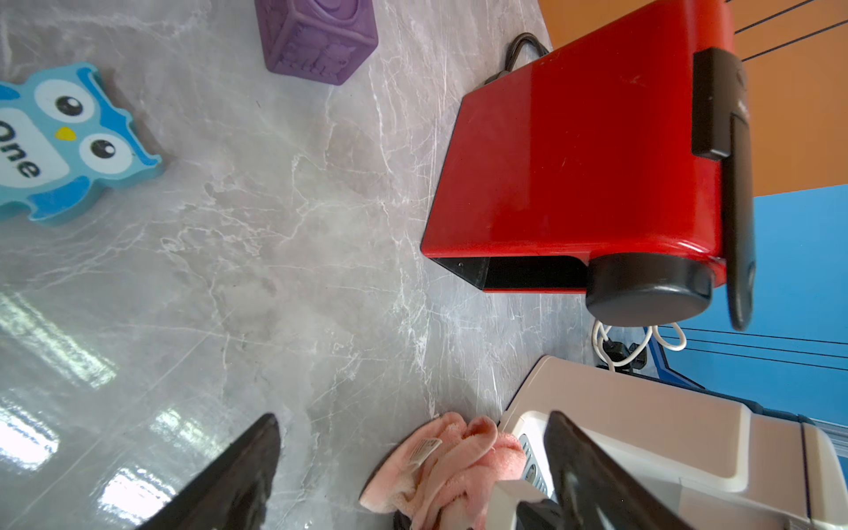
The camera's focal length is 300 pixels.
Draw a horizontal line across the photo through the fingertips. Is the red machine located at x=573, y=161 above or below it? above
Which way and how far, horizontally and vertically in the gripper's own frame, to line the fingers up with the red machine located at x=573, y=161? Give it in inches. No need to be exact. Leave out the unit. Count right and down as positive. 4, -2
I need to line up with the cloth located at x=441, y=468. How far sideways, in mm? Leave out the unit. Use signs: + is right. 22
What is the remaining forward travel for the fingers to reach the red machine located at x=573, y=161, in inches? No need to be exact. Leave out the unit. 6
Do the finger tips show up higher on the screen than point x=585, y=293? no
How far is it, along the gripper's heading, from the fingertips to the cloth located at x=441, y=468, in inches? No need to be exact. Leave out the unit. 3
